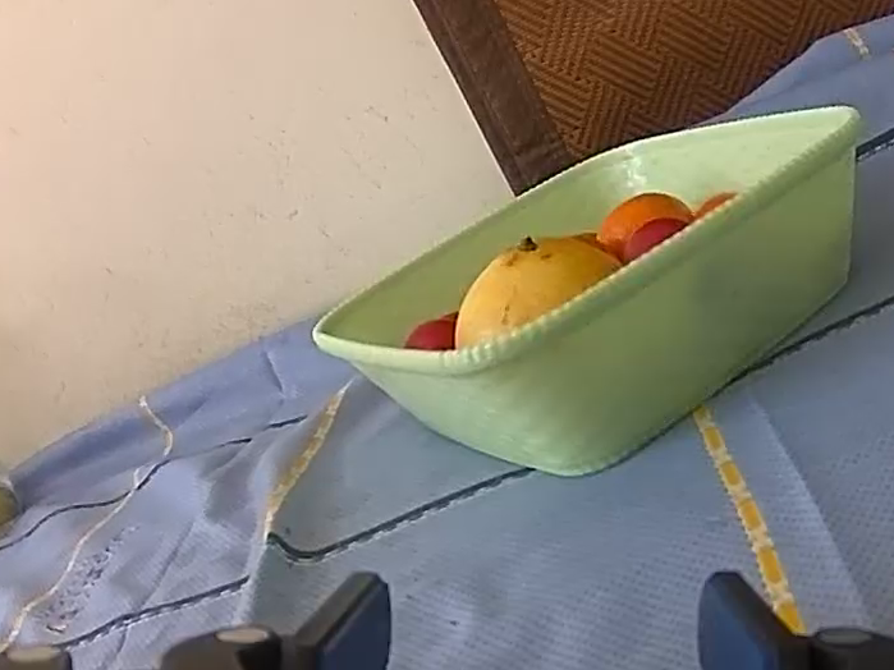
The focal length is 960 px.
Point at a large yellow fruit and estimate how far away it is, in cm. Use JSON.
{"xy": [536, 278], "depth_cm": 28.1}
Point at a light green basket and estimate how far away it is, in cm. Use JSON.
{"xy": [600, 375], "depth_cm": 26.0}
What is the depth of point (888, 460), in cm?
21.8
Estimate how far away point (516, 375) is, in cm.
25.2
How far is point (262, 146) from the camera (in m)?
0.527
